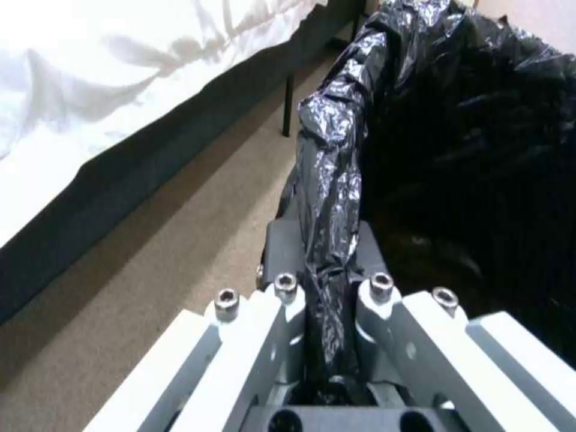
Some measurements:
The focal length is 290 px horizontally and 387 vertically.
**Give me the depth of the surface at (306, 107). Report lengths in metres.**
0.123 metres, roughly.

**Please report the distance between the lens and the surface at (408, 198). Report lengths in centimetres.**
20.7 centimetres, roughly.

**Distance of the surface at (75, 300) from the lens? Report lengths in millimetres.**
Roughly 518 millimetres.

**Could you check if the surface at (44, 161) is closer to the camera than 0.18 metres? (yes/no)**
No

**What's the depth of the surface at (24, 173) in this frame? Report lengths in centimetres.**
I'd say 21.8 centimetres.

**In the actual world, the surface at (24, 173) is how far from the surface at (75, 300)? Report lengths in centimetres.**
Just about 37.7 centimetres.

